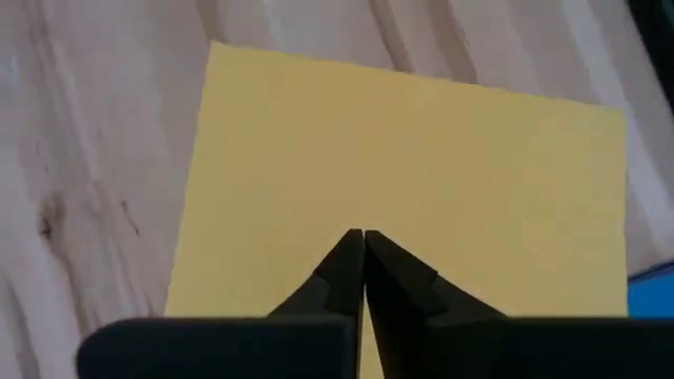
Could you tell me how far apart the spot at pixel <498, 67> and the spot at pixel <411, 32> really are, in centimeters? ~7.0 cm
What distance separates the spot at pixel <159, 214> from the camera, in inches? ~8.6 in
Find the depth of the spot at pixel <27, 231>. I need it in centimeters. ~20.9 cm
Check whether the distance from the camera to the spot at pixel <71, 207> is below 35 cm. yes
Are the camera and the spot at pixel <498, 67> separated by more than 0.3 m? no
